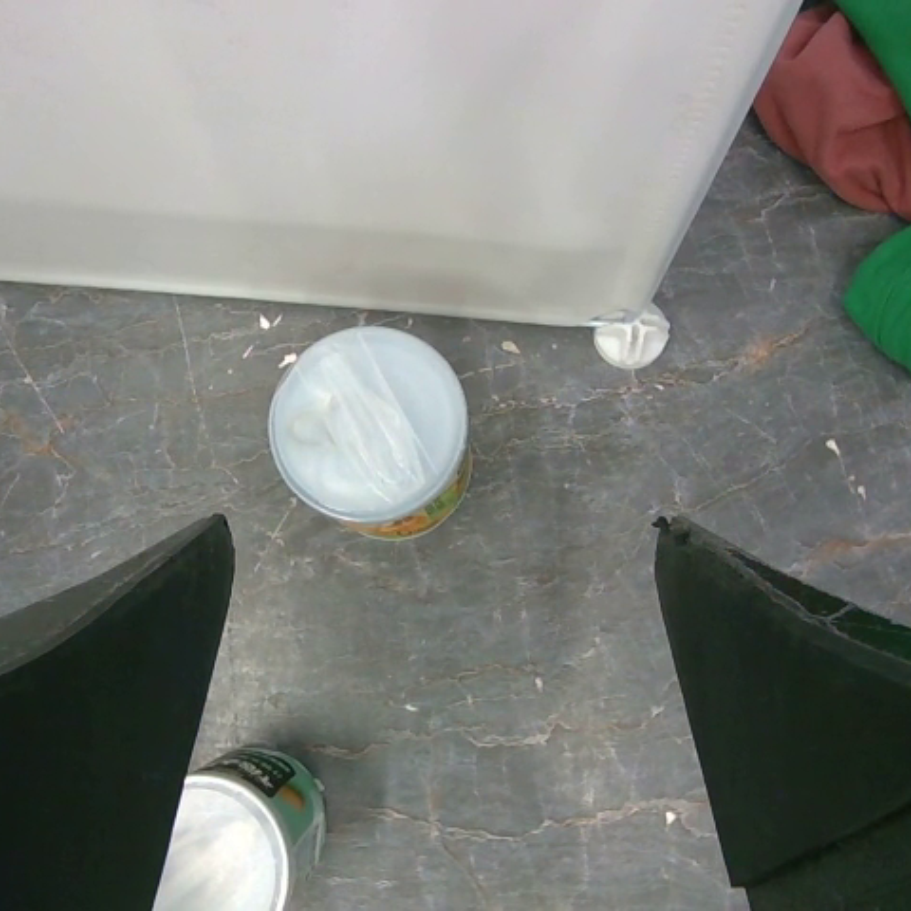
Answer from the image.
### If I poke the red cloth at (826,105) on its right side, will it slide toward the centre of the photo?
(A) no (B) yes
B

### Moving the red cloth at (826,105) away from the photo's centre by pulling: which side is the puller on, left or right?
(A) right (B) left
A

